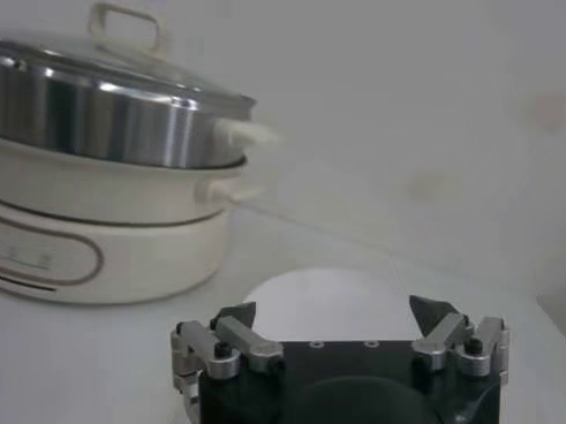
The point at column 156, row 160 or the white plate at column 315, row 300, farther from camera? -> white plate at column 315, row 300
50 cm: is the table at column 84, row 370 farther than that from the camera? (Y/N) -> N
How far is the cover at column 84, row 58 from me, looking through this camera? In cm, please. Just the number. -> 30.7
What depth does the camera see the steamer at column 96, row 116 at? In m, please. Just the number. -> 0.312
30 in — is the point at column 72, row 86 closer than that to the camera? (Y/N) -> Y
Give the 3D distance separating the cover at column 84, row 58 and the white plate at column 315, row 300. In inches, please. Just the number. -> 13.2
